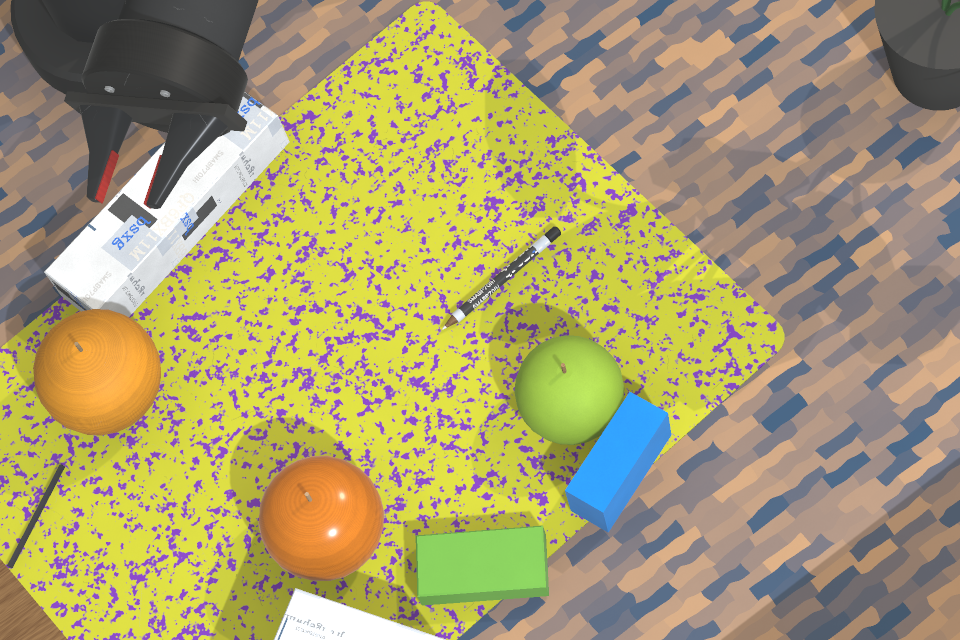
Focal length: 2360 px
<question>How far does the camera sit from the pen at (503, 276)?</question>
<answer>About 4.9 ft from the camera.</answer>
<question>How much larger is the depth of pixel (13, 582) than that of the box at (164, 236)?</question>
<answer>3.1 ft, approximately.</answer>
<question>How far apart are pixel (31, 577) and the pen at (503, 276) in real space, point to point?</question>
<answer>Close to 1.1 ft.</answer>
